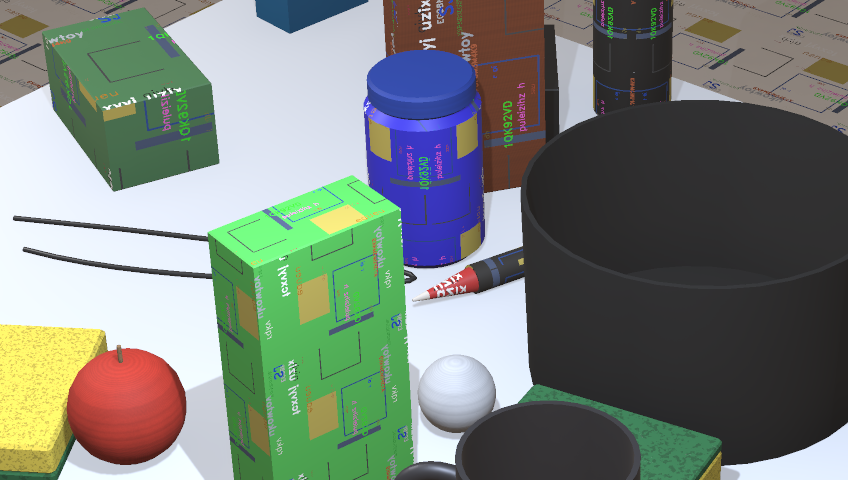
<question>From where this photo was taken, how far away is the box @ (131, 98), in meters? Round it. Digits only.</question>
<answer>1.4</answer>
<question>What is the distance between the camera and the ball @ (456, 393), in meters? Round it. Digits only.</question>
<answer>1.2</answer>
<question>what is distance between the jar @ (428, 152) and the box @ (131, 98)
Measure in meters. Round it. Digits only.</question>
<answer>0.2</answer>
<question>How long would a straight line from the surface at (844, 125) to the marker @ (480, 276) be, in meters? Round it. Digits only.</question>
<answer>1.7</answer>
